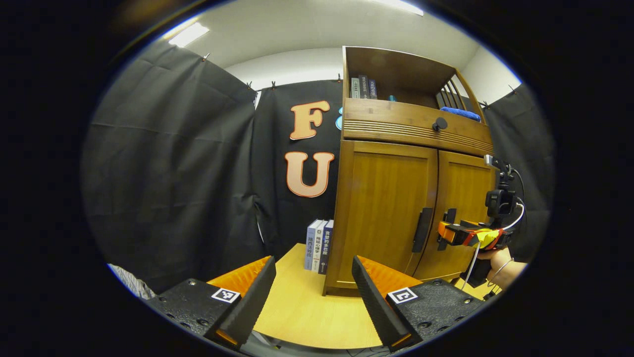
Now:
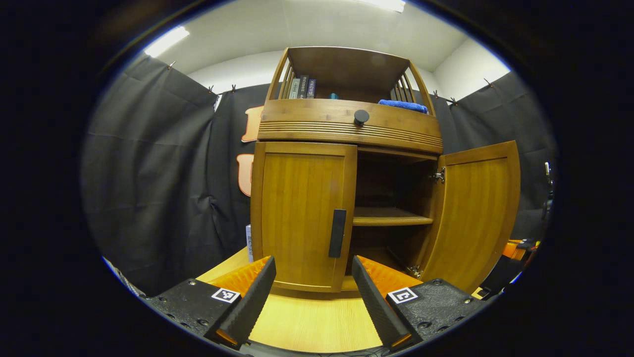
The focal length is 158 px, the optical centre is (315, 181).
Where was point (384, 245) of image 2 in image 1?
hidden
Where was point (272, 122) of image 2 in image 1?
[358, 121]
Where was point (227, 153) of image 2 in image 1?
[272, 151]
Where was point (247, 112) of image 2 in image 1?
[294, 109]
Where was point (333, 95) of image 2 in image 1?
[391, 97]
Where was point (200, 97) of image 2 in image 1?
[239, 93]
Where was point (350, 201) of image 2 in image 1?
[432, 200]
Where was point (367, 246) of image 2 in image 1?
hidden
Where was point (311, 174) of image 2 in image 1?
[400, 175]
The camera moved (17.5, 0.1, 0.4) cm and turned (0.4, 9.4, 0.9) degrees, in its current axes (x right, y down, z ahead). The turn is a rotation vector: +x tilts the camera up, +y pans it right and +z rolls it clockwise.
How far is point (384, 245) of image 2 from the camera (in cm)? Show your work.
In image 1: hidden, so can't triangulate
Estimated depth ≈ 78.2 cm
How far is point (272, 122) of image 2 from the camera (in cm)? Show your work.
In image 1: (358, 121)
Lens distortion: too large to triangulate
Estimated depth ≈ 42.5 cm
